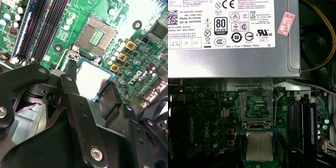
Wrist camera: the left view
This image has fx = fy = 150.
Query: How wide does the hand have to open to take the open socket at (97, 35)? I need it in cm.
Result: 4.1 centimeters
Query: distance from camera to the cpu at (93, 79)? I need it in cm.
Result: 15.0 centimeters
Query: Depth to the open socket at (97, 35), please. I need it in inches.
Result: 7.8 inches
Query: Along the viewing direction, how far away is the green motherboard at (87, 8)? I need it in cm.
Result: 18.3 centimeters
